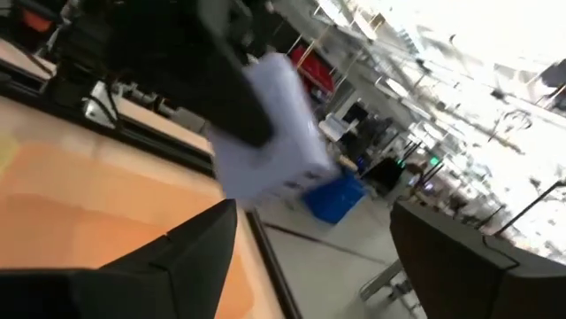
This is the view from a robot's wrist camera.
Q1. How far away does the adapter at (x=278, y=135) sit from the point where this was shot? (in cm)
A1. The adapter at (x=278, y=135) sits about 12.3 cm away.

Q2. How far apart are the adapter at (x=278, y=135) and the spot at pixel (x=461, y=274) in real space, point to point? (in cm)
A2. I'd say 8.0 cm.

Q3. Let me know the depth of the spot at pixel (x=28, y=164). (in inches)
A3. 12.5 in.

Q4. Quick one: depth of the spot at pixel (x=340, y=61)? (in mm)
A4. 5427 mm, roughly.

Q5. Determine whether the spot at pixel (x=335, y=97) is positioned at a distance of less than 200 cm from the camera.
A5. no

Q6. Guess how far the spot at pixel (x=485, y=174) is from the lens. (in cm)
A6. Looks like 450.3 cm.

